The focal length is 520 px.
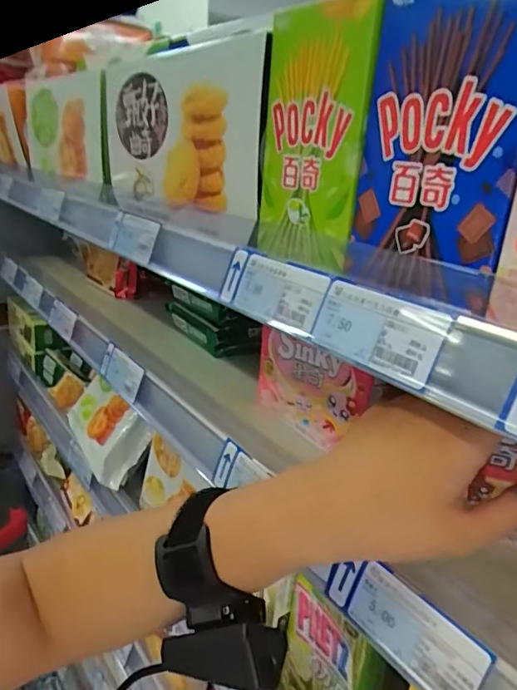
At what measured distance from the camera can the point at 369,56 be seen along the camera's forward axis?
253 mm

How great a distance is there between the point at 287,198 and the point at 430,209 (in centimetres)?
10.6

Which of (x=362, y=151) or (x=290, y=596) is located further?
(x=290, y=596)

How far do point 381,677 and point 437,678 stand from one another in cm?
10.9

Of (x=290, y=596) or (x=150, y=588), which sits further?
(x=290, y=596)

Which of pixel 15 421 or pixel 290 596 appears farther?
pixel 15 421

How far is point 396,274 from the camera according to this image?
0.261m

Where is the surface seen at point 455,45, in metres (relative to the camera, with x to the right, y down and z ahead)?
(0.083, -0.127, 0.222)

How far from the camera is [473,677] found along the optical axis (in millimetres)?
247

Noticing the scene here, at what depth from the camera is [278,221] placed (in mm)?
334

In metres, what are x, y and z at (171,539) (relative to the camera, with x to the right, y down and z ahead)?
(-0.049, 0.109, 0.293)

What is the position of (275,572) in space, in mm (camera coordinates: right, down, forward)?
(9, 120, 276)

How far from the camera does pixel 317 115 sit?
291 millimetres

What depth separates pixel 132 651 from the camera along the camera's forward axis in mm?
693

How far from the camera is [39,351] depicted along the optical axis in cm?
101.4

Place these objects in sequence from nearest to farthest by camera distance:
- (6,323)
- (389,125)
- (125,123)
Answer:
(389,125) → (125,123) → (6,323)

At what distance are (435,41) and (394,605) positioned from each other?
27.7 cm

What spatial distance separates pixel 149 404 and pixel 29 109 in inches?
20.57

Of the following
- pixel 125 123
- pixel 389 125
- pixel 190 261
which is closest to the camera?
pixel 389 125

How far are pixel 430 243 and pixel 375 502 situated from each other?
0.405 feet

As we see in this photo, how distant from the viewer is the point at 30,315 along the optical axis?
1.055m

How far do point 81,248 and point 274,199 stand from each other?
0.804m

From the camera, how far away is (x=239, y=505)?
29.5 centimetres
